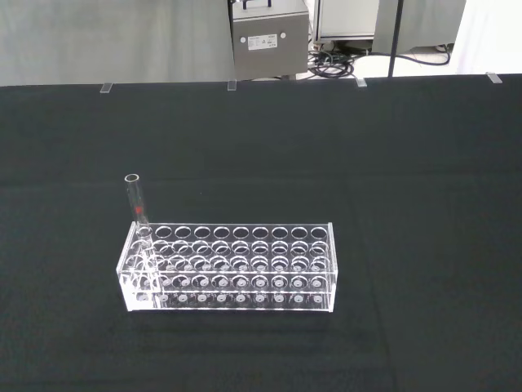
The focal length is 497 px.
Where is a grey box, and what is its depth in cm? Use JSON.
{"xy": [268, 35], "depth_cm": 219.8}
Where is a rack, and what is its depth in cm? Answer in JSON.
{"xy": [229, 269], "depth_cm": 62.6}
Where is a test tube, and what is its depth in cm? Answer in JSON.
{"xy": [136, 203], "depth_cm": 59.2}
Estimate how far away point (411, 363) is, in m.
0.559
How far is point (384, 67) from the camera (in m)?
2.742
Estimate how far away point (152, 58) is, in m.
2.054
